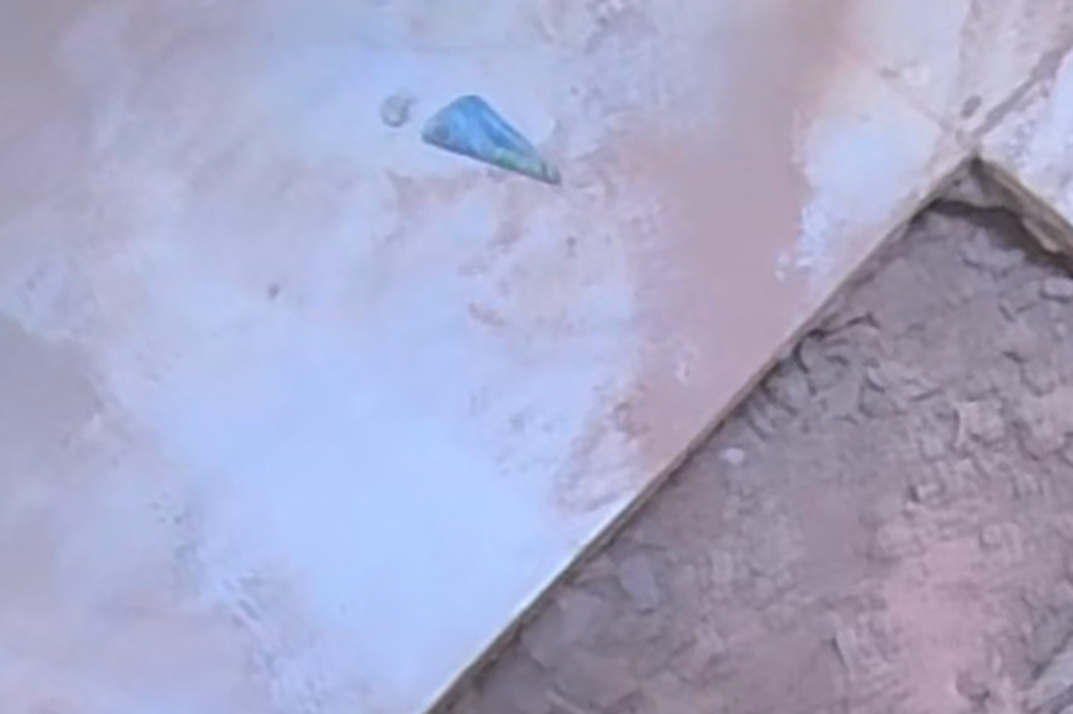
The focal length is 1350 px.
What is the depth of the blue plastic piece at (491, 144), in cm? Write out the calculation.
Endpoints: (422, 131), (561, 176)
Real size ≈ 5.8 cm
Apparent size = √((561 - 422)² + (176 - 131)²) = 146 px
Depth = focal length · real size / apparent size = 1350 · 5.8 / 146 = 53.6 cm
